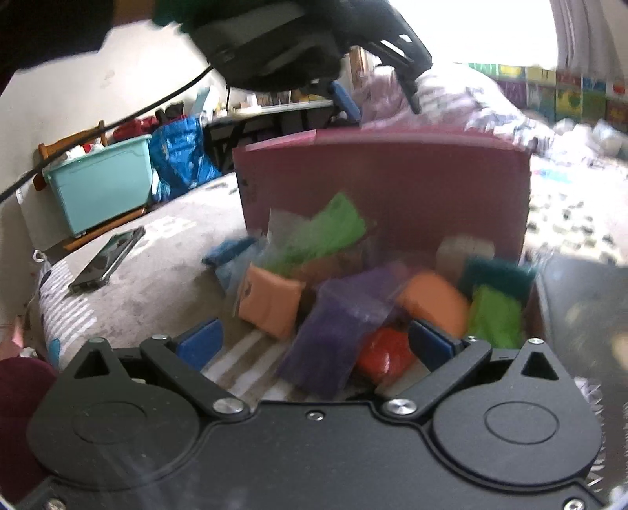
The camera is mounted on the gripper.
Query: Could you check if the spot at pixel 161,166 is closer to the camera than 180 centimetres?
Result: Yes.
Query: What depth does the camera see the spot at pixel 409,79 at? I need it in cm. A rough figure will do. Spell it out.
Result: Twenty-two centimetres.
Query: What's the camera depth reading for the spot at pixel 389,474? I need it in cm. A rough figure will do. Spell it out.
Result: Four centimetres.
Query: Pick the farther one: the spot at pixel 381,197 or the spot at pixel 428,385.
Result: The spot at pixel 381,197.
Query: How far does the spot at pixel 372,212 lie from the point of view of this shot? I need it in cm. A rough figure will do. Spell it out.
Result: Twenty-three centimetres.
